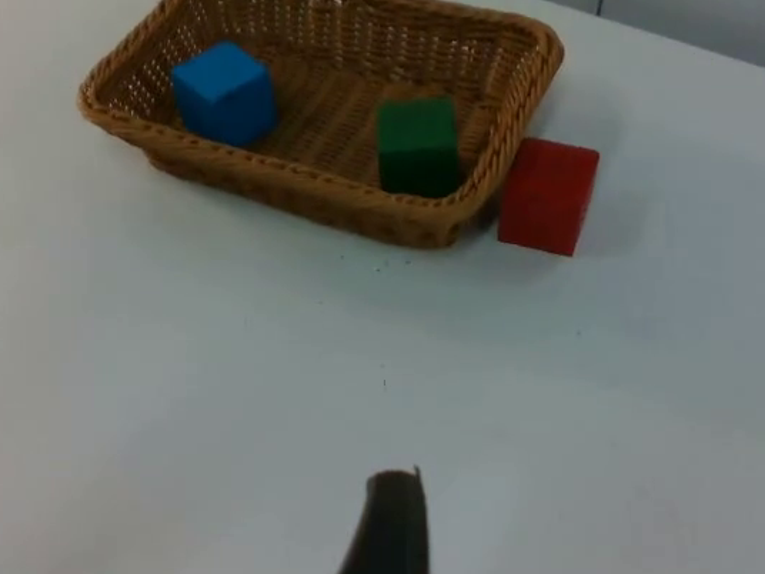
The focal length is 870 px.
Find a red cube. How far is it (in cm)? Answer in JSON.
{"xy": [550, 179], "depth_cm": 52.4}
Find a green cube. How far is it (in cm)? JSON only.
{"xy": [417, 129], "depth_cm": 53.8}
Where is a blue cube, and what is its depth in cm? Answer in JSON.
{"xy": [223, 86], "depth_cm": 58.3}
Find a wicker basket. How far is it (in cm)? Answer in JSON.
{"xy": [343, 49], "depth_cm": 65.8}
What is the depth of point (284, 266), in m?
0.564
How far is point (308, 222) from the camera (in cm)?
58.6
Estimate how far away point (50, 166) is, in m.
0.640
